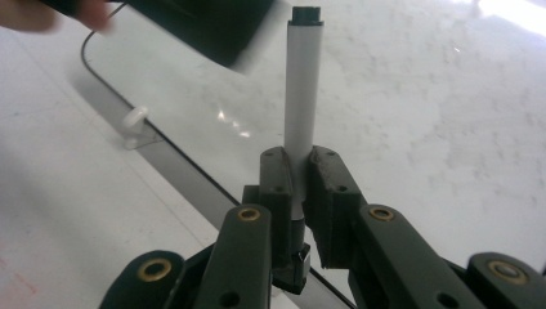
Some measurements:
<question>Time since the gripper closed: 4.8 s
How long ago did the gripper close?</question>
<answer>The gripper closed 4.8 s ago.</answer>
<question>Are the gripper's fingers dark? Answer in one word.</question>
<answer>Yes</answer>
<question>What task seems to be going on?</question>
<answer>The gripper is holding a marker-like pen over a white, board-like surface.</answer>
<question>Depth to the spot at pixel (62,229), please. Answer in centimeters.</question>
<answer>17.8 centimeters</answer>
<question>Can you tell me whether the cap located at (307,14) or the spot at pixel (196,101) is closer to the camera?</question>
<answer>The cap located at (307,14)</answer>
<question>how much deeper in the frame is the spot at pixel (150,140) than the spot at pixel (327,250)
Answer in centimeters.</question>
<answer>17.4 centimeters</answer>
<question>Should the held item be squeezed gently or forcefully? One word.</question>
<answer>Gently</answer>
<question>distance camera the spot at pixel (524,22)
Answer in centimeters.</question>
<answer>21.3 centimeters</answer>
